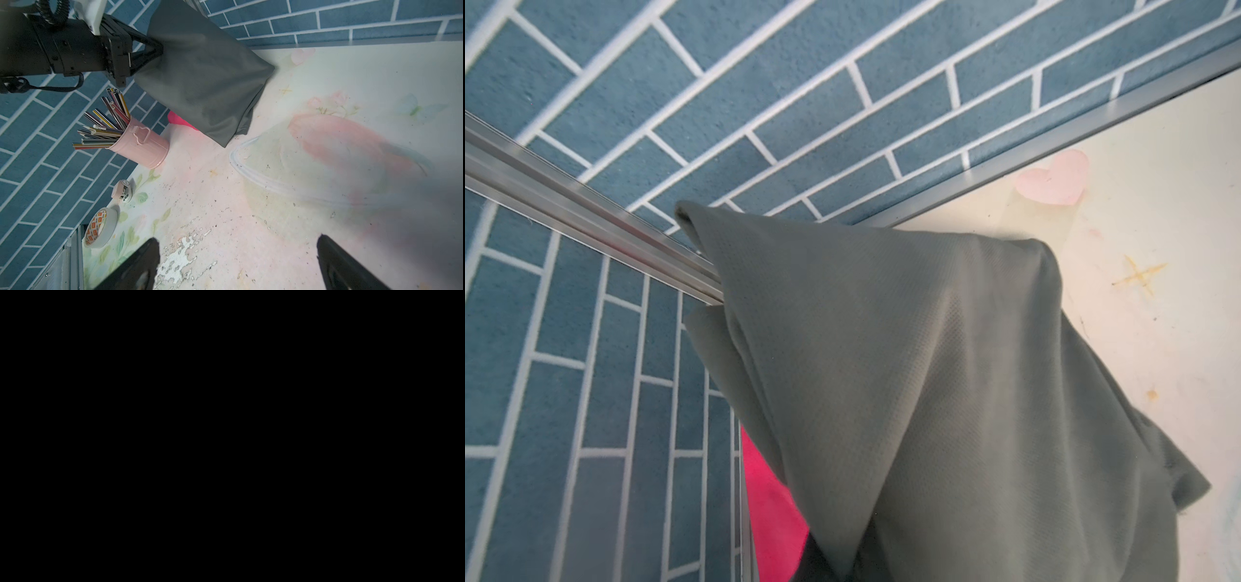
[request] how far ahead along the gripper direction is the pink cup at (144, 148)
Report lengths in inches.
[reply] About 12.0 inches.
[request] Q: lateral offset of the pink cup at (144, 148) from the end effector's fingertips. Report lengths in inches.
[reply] Should be 8.7 inches to the left.
